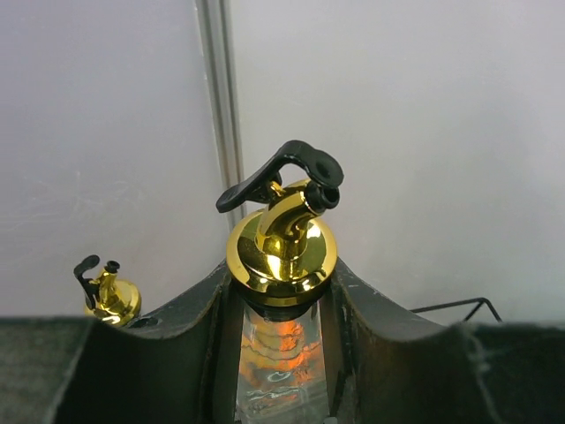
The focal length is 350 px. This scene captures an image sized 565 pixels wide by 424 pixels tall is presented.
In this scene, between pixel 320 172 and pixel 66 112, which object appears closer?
pixel 320 172

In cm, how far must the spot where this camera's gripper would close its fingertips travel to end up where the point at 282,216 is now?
4.9

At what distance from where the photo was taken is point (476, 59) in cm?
34.5

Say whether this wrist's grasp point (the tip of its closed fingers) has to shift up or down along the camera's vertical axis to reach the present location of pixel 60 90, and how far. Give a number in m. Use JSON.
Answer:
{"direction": "up", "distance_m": 0.135}

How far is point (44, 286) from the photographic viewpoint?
389 millimetres

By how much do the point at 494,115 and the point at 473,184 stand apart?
3.71 inches

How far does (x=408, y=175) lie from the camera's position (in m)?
0.47

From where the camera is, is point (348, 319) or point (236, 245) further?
point (236, 245)

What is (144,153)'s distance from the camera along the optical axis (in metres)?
0.45

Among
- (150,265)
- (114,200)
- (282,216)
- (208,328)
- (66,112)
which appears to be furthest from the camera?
(150,265)

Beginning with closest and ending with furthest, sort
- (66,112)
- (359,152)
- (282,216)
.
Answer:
(282,216) → (66,112) → (359,152)

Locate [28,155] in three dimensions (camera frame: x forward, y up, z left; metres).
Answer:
(0.322, 0.054, 0.244)

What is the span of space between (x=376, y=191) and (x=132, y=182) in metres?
0.34

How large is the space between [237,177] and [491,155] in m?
0.41

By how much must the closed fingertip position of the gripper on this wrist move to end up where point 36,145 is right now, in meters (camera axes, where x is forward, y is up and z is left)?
(0.176, 0.084, 0.236)

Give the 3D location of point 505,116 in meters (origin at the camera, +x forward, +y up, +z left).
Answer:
(0.364, 0.103, -0.231)

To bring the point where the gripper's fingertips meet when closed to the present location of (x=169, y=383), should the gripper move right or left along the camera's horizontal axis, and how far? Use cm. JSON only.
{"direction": "left", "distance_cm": 1.7}

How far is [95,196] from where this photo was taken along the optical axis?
40.6 centimetres

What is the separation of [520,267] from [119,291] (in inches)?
19.70

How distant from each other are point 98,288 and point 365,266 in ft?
1.67

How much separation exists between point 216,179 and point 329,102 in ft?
0.87

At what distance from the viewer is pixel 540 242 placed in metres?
0.44

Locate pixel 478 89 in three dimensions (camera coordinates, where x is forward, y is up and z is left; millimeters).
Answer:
(362, 130, -201)

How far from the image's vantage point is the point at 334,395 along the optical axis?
106 mm

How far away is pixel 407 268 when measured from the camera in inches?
23.35

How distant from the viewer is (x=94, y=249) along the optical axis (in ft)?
1.42

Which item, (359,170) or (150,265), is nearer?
(359,170)
